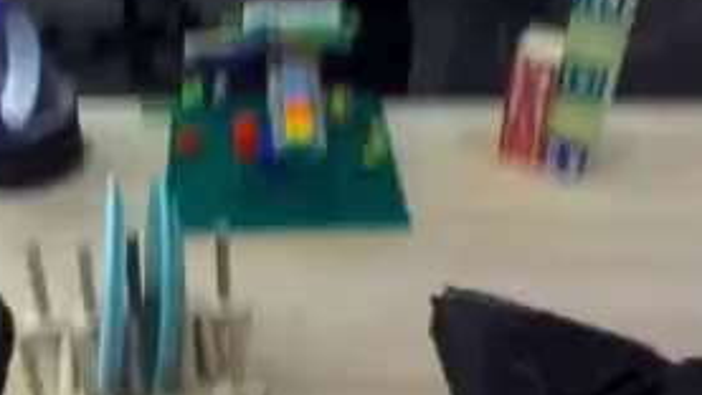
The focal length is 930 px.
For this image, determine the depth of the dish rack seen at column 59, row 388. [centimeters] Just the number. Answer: 47.7
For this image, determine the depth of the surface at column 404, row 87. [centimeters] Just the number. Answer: 166.5
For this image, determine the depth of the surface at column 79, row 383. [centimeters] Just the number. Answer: 47.2
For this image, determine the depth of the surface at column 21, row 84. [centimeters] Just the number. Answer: 63.7
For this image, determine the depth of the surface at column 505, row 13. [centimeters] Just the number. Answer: 264.7
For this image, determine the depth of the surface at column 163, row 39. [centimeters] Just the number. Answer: 237.6
